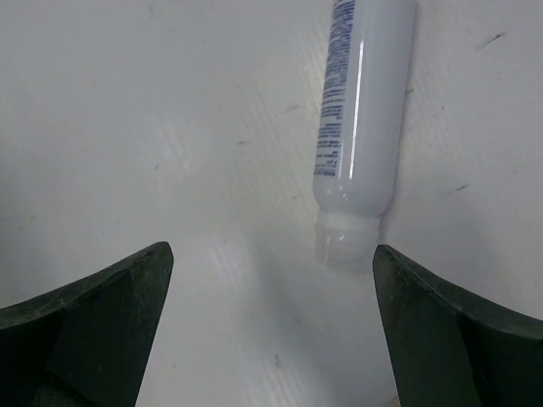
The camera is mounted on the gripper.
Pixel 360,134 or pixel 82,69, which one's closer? Pixel 360,134
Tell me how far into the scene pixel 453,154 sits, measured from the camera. About 215 mm
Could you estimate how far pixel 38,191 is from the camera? About 306 mm
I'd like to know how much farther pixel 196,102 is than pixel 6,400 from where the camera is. About 196 mm
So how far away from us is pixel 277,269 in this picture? About 249 mm
